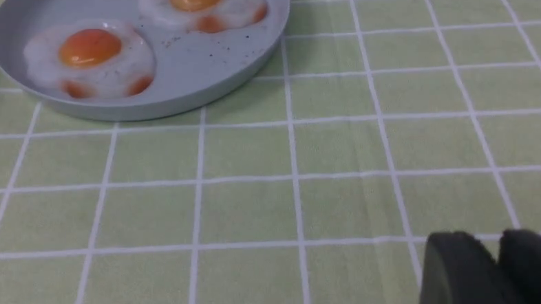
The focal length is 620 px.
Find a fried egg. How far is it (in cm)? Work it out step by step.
Position in the image: (203, 1)
Edges: (138, 0), (264, 0)
Apparent size = 264 - 138 = 126 px
Actual size ≈ 8.5 cm
Depth = focal length · actual size / apparent size = 620 · 8.5 / 126 = 41.8 cm
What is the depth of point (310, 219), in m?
0.288
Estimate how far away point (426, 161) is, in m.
0.309
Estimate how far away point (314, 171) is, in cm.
30.9
